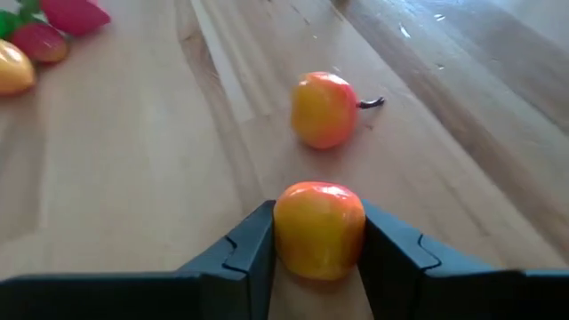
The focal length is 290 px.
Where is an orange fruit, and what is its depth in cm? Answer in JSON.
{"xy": [318, 216], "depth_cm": 8.5}
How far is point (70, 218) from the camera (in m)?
0.12
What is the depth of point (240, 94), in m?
0.15
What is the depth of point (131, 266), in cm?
10.8
